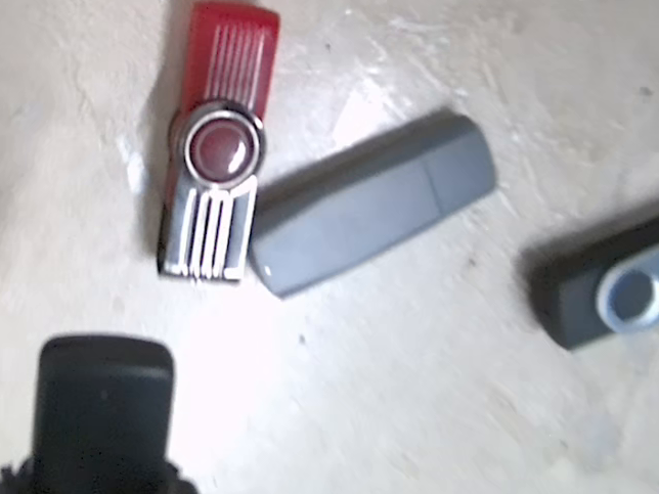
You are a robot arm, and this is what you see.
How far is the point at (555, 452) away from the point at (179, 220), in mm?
about 112 millimetres
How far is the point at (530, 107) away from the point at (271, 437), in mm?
about 88 millimetres
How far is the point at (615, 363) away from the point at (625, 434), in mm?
about 19 millimetres
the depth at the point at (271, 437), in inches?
about 6.7 inches
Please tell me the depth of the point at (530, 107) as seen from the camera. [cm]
about 16.6 centimetres
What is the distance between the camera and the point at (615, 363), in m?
about 0.198 metres
